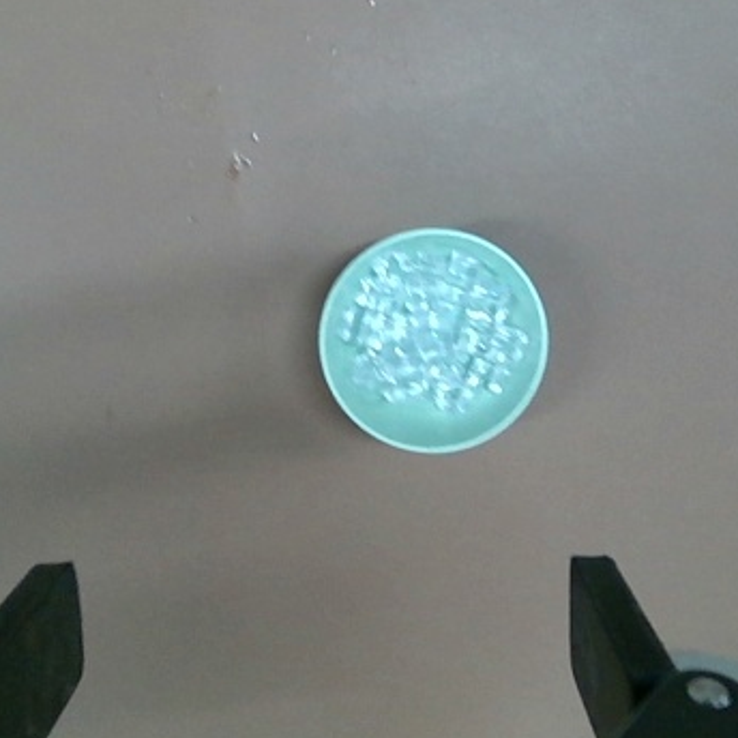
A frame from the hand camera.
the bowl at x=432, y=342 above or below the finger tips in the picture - above
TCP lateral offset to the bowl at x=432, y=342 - right by 46 millimetres
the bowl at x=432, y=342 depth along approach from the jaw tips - 349 millimetres
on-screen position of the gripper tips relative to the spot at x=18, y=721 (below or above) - above
